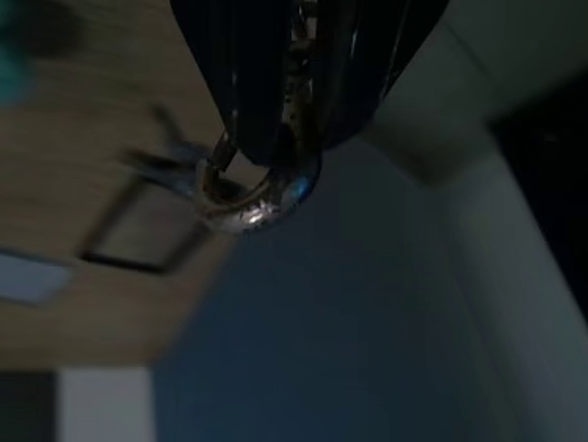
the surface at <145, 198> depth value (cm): 34.4
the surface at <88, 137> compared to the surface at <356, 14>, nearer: surface at <356, 14>
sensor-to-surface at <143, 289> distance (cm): 44.3
